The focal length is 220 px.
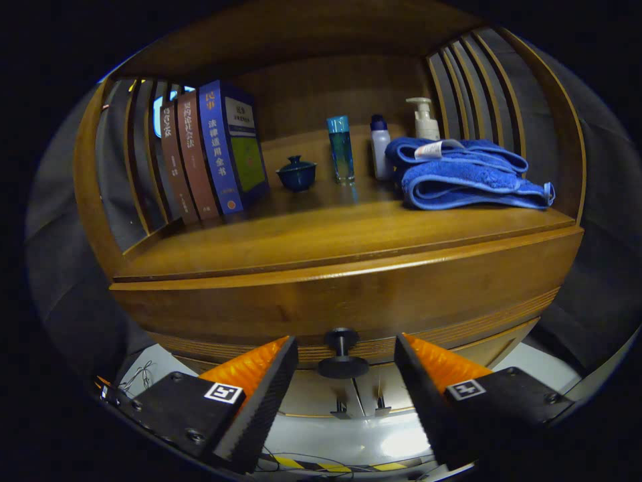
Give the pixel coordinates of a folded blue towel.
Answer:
[467, 175]

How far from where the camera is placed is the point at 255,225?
0.23 metres

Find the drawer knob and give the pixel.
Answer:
(342, 353)

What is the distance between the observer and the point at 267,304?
0.14 meters

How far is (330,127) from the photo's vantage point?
317mm

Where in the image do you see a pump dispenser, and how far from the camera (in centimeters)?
[425, 119], 30.1 centimeters

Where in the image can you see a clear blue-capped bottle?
[340,148]

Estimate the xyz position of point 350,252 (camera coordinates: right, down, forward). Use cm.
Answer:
(1.9, 0.8, 13.8)

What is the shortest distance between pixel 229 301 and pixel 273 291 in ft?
0.12

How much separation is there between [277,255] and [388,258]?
77 mm

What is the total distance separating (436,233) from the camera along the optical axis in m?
0.14

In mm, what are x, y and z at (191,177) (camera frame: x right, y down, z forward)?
(-209, -117, 291)

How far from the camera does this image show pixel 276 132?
40.9 cm

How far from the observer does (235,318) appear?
14.5 centimetres

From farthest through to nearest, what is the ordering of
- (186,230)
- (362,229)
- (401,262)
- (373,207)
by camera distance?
1. (186,230)
2. (373,207)
3. (362,229)
4. (401,262)

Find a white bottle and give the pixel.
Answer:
(379,147)

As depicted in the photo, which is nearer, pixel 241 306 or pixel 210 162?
pixel 241 306

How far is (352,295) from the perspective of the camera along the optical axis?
0.13 m

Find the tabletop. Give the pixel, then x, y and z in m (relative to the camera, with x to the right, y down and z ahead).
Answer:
(312, 237), at (-0.007, -0.003, 0.174)

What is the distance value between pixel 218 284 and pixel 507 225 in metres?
0.23

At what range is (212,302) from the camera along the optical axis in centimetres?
13.9

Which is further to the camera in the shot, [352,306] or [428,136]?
[428,136]

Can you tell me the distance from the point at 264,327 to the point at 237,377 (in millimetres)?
64
